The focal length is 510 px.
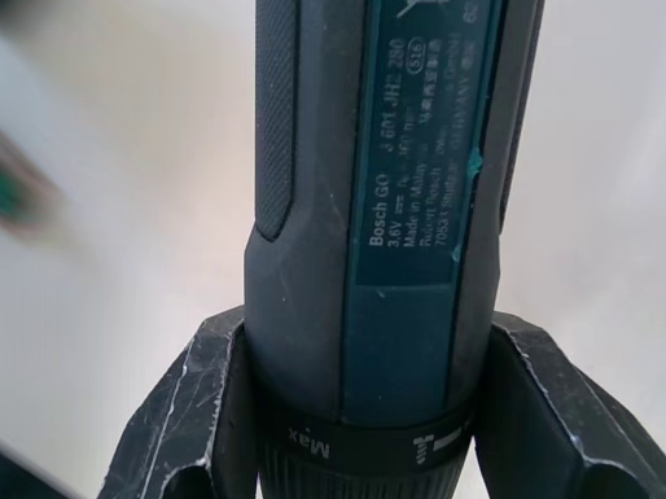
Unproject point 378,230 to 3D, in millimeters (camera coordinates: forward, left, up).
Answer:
(60, -5, 2)

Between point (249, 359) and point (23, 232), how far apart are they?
0.643 ft

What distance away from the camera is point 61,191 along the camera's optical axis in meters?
0.216

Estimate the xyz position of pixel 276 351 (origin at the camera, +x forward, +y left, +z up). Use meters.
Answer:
(0.070, 0.008, -0.014)

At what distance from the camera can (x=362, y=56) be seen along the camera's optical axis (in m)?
0.056

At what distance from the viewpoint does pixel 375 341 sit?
0.064 meters

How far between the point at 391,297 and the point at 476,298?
0.012m

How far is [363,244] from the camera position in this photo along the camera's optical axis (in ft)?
0.199

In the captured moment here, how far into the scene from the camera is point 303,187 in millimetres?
61

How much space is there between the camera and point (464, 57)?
5.7cm

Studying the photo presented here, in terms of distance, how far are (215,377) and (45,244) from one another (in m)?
0.192

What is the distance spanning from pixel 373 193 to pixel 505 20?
24 mm

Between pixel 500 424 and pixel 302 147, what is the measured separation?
0.161 feet

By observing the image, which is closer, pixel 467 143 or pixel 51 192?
pixel 467 143

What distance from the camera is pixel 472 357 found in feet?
0.235

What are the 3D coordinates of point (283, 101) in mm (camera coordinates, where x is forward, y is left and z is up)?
(61, 6, 18)

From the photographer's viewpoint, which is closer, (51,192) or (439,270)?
(439,270)

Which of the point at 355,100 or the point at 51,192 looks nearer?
the point at 355,100

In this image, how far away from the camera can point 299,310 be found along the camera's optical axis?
0.066 meters

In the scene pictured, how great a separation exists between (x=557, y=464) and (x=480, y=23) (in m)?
0.052

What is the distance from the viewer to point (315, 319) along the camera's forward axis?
65mm
